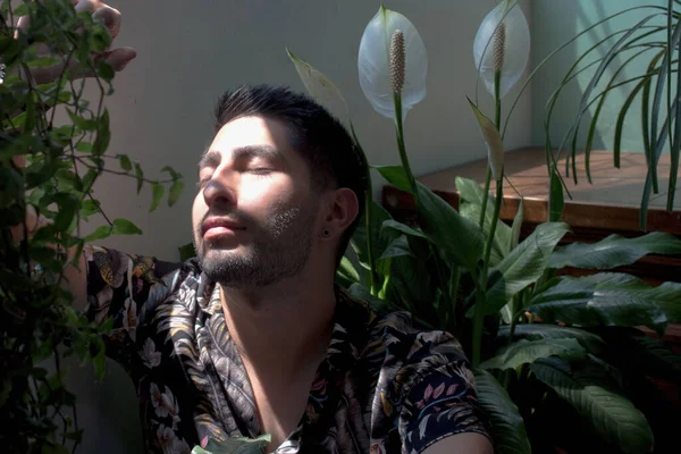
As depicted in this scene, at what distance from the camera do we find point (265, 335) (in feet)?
3.71

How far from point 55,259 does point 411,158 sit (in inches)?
84.5

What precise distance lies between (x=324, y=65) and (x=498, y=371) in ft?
3.21

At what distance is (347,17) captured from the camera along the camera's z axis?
2148mm

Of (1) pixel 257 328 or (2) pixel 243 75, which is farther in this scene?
(2) pixel 243 75

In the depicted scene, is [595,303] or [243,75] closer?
[595,303]

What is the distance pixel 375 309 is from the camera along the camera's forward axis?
1323 millimetres

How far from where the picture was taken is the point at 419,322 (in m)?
1.45

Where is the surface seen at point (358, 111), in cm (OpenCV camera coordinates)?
(5, -33, 222)

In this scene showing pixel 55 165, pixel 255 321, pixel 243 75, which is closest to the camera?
pixel 55 165

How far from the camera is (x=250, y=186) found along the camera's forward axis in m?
1.07

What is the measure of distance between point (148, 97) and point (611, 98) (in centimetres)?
246

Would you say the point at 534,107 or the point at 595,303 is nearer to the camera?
the point at 595,303

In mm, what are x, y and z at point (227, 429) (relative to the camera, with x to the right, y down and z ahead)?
(-162, 291, 1108)

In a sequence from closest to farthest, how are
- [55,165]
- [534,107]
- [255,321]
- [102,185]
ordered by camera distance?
[55,165]
[255,321]
[102,185]
[534,107]

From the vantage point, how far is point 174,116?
1.54m

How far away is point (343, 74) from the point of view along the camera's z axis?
2154 millimetres

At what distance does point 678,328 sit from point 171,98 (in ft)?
4.37

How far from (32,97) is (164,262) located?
0.82 m

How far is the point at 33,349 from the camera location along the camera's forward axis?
0.46 meters

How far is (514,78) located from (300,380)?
0.65 m

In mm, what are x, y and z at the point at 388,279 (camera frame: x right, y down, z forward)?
(95, 104, 1524)

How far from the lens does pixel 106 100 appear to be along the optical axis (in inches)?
53.1
